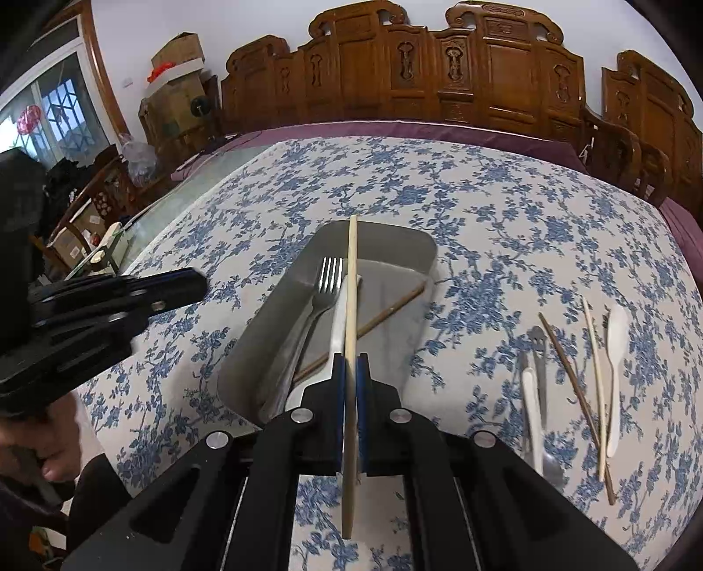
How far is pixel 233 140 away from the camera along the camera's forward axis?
1.38 meters

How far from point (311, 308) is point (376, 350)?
3.27 inches

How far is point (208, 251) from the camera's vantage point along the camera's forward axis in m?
0.39

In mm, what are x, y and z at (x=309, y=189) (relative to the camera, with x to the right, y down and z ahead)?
(-70, -189, 449)

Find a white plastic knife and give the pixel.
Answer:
[615, 346]

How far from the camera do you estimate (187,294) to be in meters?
0.14

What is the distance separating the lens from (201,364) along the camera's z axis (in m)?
0.25

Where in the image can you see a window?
[44,114]

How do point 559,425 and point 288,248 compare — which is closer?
point 559,425

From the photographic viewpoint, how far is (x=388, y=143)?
1.789 ft

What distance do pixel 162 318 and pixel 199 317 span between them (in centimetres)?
7.7

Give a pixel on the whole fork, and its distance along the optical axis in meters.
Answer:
(323,291), 0.282 meters

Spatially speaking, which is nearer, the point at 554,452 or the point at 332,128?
the point at 554,452

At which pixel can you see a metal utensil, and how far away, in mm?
(539, 346), 200 mm

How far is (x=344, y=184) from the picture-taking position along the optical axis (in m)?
0.44

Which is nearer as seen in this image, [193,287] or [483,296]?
[193,287]

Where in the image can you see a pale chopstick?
(351,281)

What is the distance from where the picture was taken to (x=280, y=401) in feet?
0.71

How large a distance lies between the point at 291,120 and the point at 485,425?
1.63m

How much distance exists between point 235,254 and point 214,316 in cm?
11.1

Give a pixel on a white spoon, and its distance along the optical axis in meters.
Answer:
(532, 413), 0.165 meters

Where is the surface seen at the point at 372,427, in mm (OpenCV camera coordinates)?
(7, 41, 78)

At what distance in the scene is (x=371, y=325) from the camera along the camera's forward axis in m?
0.25
